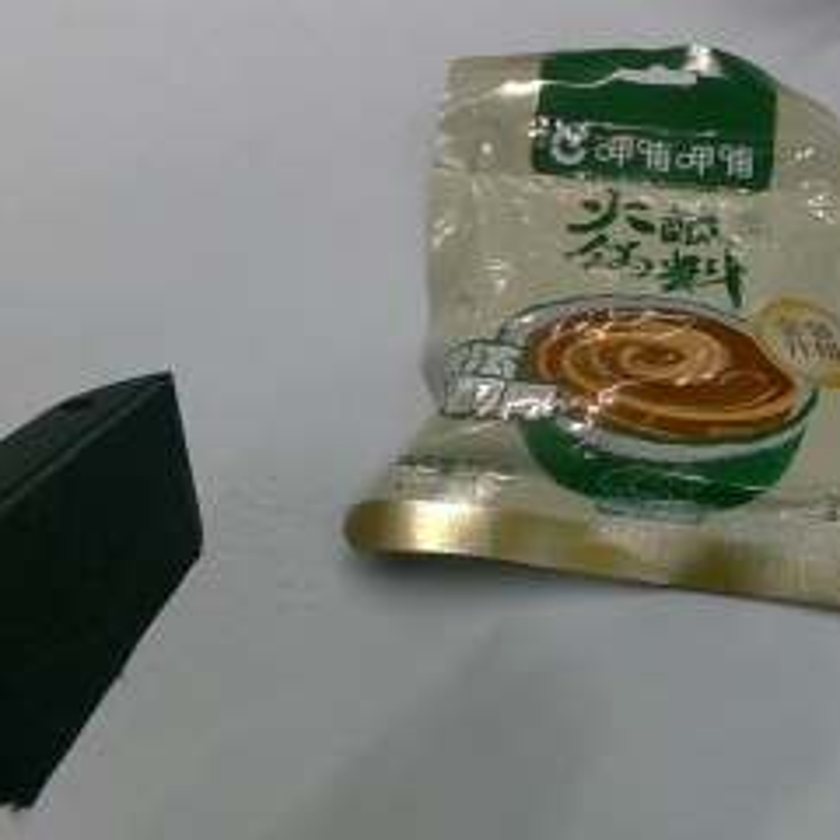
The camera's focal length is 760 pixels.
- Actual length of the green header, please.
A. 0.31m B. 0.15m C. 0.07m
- C
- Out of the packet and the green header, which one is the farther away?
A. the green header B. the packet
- A
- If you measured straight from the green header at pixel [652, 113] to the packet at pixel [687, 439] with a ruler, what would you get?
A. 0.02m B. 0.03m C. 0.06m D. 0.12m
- D
